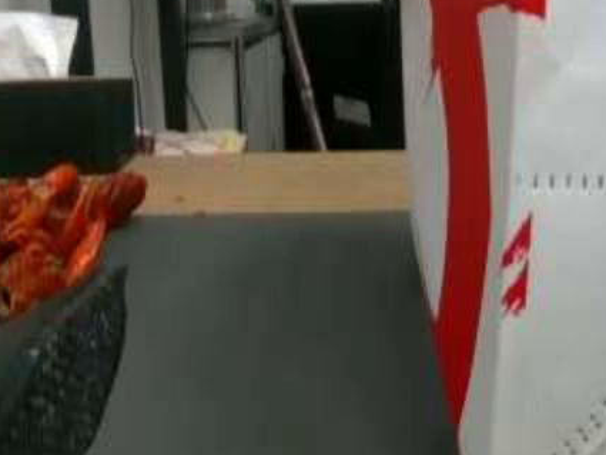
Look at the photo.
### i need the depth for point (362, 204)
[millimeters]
640 mm

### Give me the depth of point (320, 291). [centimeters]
43.4 cm

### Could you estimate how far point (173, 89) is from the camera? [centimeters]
149.7 cm

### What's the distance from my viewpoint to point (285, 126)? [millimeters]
2838 mm

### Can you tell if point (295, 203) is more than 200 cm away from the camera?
no

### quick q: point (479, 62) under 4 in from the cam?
no

